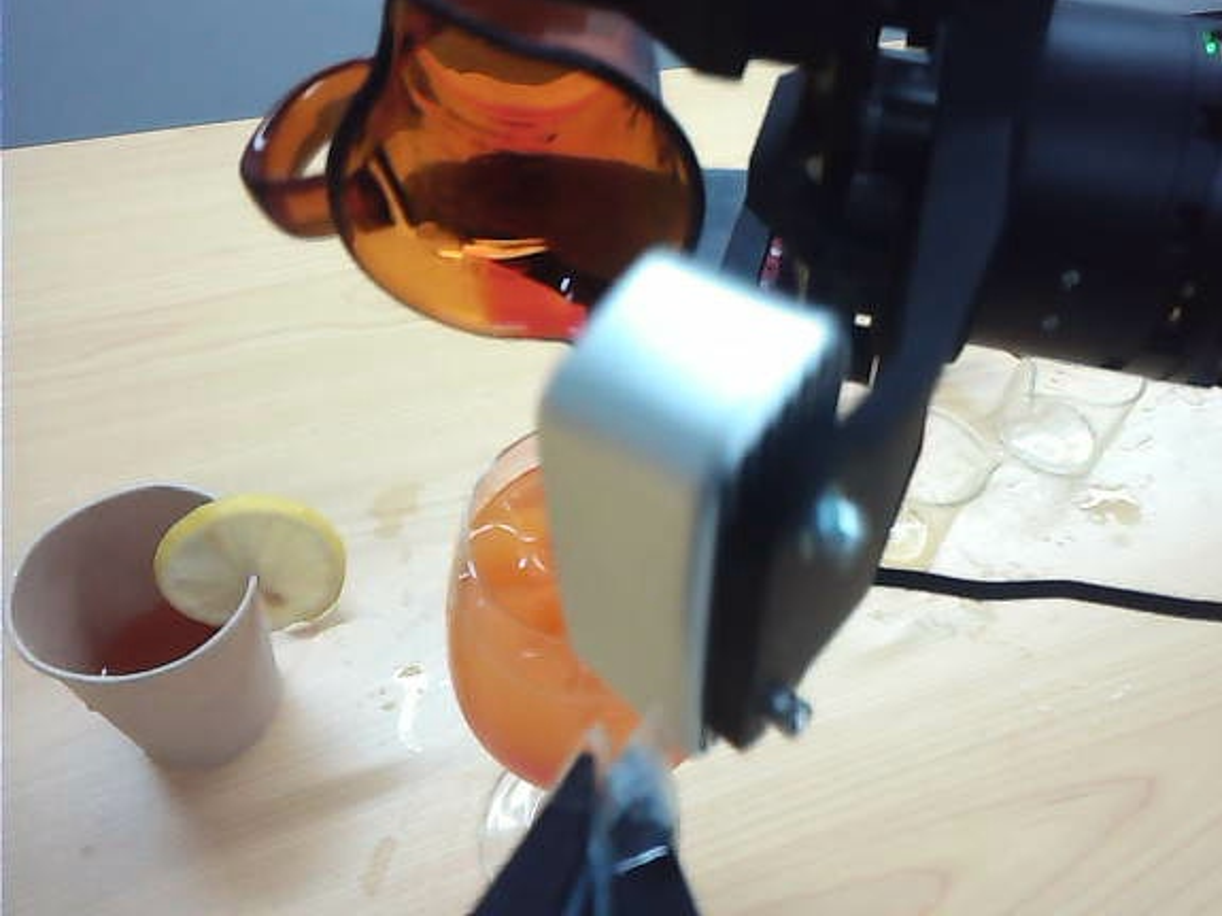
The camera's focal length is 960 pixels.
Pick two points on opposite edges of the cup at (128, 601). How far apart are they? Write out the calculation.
True span ≈ 10.7 cm
Edges: (79, 511), (218, 764)
Span in pixels = √((218 − 79)² + (764 − 511)²) = 289 px
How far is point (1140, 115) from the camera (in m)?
0.141
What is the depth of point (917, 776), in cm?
39.4
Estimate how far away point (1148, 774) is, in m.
0.406
